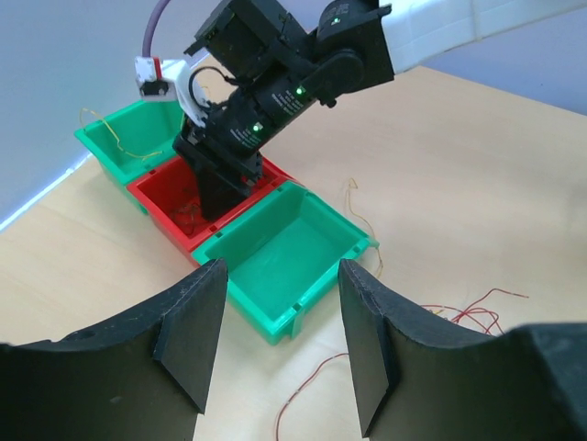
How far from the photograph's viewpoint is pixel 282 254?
17.66 inches

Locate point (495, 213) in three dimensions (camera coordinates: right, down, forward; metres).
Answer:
(0.283, -0.017, 0.505)

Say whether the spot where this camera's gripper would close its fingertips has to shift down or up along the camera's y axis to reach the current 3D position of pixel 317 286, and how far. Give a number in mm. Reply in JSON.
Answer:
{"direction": "down", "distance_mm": 42}

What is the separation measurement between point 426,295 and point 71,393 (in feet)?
1.393

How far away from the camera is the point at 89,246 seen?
17.52 inches

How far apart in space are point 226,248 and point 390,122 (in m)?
0.378

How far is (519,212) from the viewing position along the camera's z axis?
50.8 cm

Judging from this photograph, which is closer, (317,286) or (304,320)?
(317,286)

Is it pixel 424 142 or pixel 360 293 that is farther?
pixel 424 142

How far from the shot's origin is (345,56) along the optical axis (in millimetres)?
284

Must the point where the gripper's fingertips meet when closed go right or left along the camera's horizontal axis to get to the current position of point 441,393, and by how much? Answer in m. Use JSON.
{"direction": "right", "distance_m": 0.028}

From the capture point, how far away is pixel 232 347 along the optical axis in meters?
0.384

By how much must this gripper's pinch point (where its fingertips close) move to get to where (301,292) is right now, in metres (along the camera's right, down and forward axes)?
(0.012, 0.062, 0.271)

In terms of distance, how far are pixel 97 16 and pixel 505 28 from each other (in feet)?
1.563

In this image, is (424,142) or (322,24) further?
(424,142)

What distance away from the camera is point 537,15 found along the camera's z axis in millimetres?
263

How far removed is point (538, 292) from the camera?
0.437m

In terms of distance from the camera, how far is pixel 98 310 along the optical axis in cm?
40.0

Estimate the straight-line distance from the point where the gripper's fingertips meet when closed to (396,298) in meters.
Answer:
0.060

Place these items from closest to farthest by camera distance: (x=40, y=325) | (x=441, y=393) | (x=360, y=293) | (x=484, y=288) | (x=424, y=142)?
(x=441, y=393) < (x=360, y=293) < (x=40, y=325) < (x=484, y=288) < (x=424, y=142)

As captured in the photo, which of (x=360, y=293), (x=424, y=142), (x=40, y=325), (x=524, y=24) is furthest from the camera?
(x=424, y=142)

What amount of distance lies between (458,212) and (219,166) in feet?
1.106

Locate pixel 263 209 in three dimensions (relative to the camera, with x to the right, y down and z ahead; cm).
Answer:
(-3.6, -1.8, 39.6)

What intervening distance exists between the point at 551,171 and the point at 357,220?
13.25 inches

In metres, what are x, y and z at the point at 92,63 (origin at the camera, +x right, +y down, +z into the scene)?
(-0.277, -0.219, 0.482)

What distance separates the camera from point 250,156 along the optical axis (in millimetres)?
381

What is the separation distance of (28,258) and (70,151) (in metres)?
0.164
